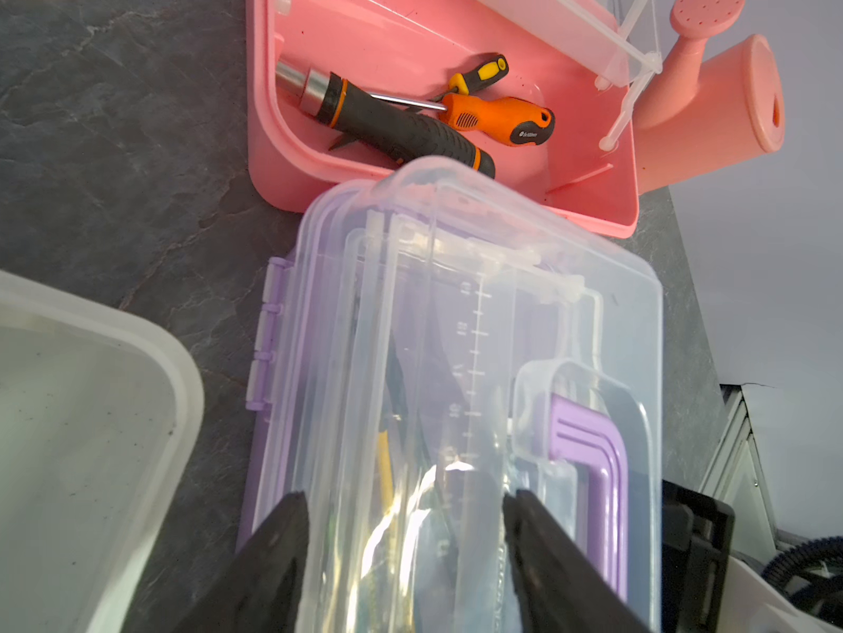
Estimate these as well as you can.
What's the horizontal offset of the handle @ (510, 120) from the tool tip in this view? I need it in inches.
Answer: right by 3.2 in
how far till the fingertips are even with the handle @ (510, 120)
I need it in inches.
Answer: 9.0 in
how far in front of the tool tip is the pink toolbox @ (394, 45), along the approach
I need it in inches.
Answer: 8.8 in
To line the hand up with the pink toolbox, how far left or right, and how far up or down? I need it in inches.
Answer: left by 0.1 in; up by 5.1 in
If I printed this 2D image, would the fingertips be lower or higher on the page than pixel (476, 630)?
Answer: higher
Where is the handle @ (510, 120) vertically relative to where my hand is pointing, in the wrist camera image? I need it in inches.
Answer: up by 3.5 in
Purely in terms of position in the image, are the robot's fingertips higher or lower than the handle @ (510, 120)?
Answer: lower
